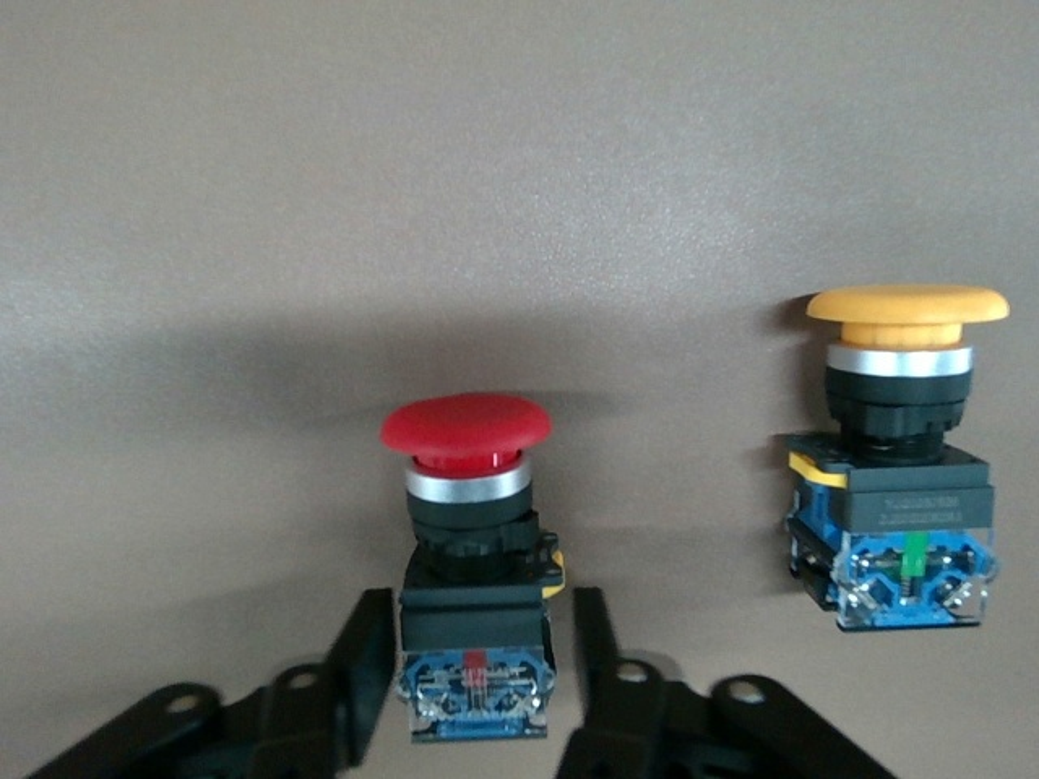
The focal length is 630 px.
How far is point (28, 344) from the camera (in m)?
0.157
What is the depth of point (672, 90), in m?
0.150
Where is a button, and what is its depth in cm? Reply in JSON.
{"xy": [469, 430], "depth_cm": 13.1}
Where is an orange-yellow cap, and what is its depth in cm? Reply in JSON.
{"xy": [906, 305], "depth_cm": 13.1}
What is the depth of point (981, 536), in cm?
13.8
